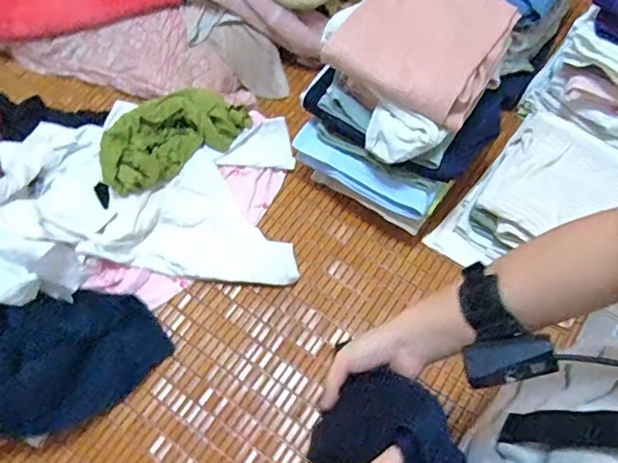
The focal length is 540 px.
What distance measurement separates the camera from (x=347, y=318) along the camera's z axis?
2.900 feet

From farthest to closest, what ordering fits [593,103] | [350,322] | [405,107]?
[593,103], [350,322], [405,107]

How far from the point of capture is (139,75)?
1.045 metres

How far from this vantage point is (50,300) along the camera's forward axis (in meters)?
0.827

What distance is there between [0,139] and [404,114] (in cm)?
74.9

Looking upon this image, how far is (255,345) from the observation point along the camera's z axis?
0.875m

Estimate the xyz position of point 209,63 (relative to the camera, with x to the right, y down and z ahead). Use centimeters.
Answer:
(-19.5, -32.7, 104.2)

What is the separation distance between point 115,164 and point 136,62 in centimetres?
26.1

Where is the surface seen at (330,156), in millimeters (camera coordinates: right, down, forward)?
(35, -124, 889)

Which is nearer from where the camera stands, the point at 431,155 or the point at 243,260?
the point at 431,155

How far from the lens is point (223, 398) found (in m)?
0.843

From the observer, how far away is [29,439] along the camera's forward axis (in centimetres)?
77.3

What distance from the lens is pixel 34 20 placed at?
1.090m

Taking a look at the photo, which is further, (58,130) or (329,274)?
(58,130)

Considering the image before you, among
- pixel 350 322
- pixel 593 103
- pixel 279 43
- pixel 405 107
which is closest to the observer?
pixel 405 107

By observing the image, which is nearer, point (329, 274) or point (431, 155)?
point (431, 155)

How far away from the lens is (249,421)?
82.9 centimetres

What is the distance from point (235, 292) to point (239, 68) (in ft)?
1.526

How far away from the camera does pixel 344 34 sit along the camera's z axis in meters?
0.772

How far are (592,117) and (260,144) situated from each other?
1.978ft

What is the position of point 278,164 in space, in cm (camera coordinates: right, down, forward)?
(-5.8, -12.4, 100.0)

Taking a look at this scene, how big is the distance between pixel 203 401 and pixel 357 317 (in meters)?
0.279

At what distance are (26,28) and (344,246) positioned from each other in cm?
80.3
